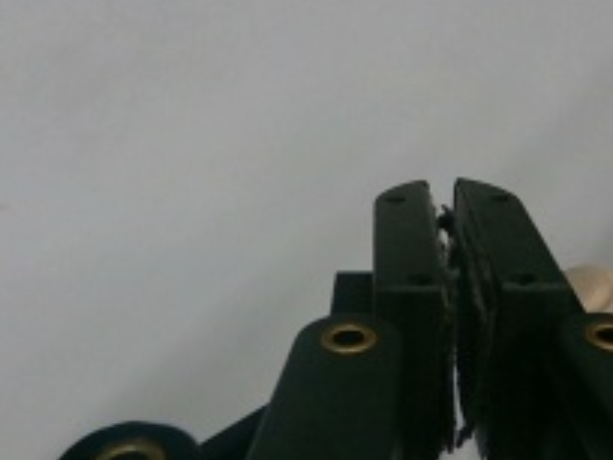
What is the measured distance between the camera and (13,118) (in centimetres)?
27.0

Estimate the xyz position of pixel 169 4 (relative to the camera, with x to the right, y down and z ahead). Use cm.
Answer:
(-6.3, -10.6, 32.2)

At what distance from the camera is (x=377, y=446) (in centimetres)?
5.9

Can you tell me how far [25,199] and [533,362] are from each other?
21.3cm

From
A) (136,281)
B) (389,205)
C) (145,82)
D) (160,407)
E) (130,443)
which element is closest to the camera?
(130,443)

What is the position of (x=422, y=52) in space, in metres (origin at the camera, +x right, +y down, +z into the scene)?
(0.060, -0.090, 0.329)

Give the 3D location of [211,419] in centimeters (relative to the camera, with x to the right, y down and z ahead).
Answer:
(-2.9, 6.0, 21.1)

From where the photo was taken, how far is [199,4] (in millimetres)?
325

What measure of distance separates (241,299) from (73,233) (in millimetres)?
64

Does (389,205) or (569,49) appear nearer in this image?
(389,205)

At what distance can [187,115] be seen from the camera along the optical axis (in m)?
0.283

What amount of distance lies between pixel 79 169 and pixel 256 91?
8.3cm

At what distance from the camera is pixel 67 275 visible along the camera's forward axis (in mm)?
234

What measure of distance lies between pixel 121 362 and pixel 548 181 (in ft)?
0.640

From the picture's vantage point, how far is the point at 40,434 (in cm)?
20.3

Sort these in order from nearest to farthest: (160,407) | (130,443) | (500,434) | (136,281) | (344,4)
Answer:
(130,443) → (500,434) → (160,407) → (136,281) → (344,4)

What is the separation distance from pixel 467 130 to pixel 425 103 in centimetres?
2.4

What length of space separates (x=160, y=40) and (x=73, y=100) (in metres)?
0.051

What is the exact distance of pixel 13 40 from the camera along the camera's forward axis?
0.968ft

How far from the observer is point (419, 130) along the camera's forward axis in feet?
0.971

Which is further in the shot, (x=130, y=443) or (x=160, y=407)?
(x=160, y=407)

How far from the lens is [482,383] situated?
0.087 m

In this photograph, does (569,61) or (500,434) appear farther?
(569,61)
